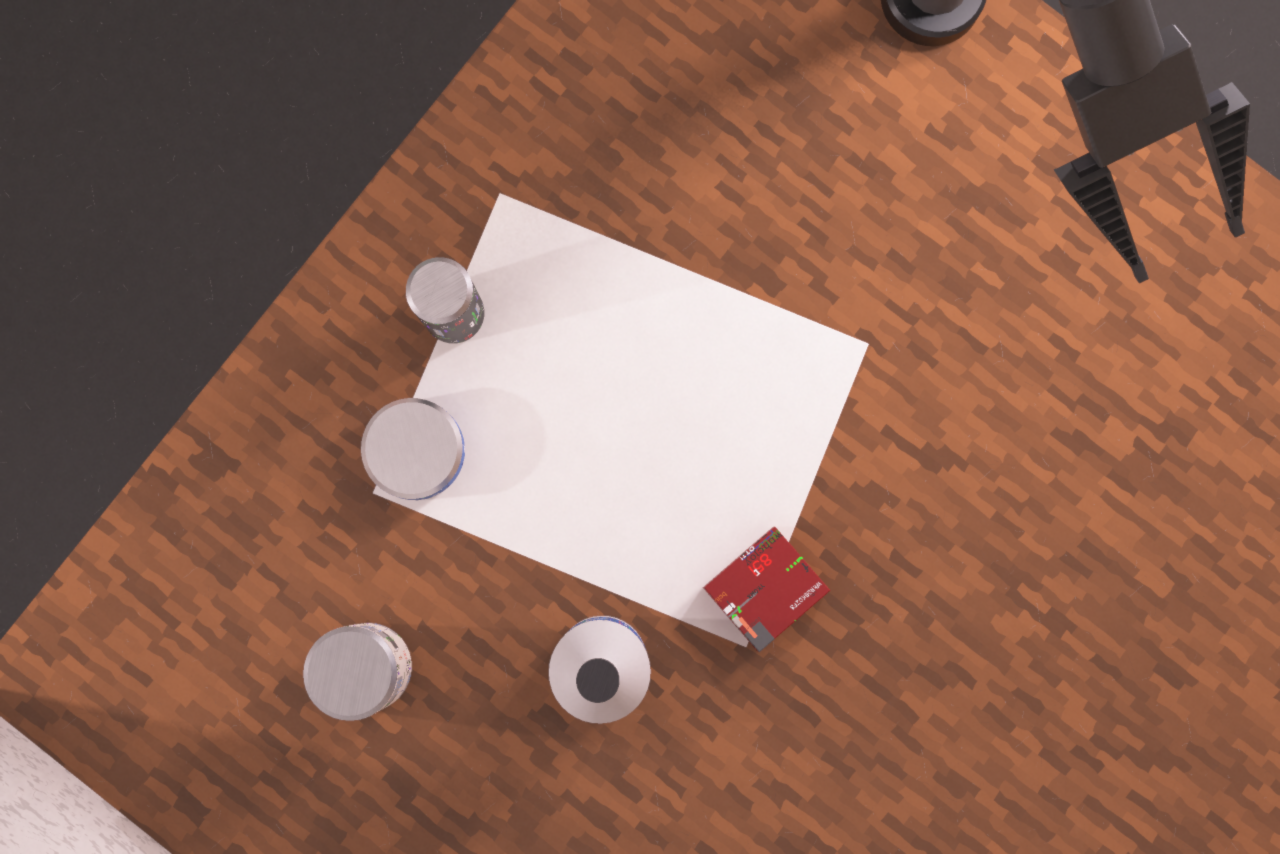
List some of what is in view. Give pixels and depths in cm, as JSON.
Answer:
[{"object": "can", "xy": [413, 449], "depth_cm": 154.8}, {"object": "bottle", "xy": [600, 670], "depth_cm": 127.2}]

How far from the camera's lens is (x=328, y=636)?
1.462m

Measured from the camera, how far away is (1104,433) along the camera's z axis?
1591mm

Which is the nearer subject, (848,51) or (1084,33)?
(1084,33)

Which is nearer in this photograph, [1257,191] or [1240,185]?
[1240,185]

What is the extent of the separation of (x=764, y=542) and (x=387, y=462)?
0.323 meters

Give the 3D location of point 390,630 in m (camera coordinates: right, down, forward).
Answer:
(-0.210, 0.171, 1.556)

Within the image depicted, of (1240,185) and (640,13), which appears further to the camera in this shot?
(640,13)

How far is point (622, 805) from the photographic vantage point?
5.123 ft

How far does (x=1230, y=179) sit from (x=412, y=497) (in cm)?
69.8

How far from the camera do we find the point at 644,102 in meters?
1.610

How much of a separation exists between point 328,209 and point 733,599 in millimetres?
1085

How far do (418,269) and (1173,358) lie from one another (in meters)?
0.653

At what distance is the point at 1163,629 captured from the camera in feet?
5.177

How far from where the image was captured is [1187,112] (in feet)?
3.898

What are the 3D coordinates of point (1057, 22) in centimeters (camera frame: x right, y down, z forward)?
(36.5, -35.4, 161.9)

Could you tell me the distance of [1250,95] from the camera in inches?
96.21

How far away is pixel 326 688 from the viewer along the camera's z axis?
1458 mm
